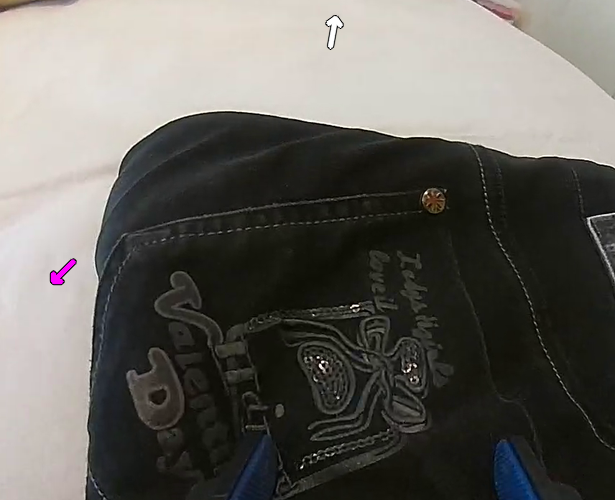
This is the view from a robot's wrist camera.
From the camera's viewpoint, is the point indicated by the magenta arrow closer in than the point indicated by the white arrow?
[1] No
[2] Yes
2

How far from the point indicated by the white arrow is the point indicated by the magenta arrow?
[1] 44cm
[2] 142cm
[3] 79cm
1

